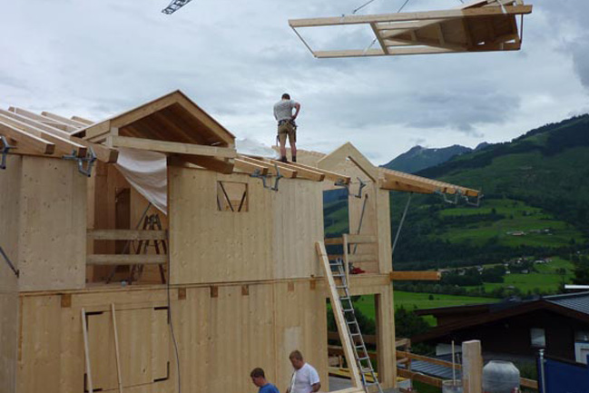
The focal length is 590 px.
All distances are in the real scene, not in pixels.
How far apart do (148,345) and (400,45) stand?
26.8 ft

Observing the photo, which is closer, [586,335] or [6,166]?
[6,166]

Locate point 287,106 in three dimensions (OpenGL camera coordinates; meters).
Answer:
(-0.21, 2.49, -16.41)

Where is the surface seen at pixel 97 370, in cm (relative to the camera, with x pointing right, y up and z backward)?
(-375, -331, -1126)

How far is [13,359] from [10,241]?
6.84ft

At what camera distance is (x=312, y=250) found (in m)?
15.8

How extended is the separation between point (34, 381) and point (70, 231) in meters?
2.70

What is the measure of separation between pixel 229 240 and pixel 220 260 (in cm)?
53

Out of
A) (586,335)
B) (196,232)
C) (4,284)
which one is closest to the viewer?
(4,284)

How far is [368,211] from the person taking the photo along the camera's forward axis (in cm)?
1833

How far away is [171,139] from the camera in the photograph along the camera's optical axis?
13172mm

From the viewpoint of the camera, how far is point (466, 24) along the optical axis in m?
11.4

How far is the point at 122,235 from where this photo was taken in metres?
12.0

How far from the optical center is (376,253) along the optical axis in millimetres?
18253

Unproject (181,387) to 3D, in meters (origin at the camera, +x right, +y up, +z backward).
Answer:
(-2.36, -4.00, -12.48)

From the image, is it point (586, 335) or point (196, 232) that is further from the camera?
point (586, 335)

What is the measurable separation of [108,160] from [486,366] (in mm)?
10380

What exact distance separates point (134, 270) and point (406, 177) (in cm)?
887

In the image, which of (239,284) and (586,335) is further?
(586,335)

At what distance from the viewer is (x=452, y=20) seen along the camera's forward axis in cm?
1127

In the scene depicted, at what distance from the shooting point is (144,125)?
12.9m

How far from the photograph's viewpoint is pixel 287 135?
1696 cm

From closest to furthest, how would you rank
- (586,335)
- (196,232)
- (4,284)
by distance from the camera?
(4,284) < (196,232) < (586,335)
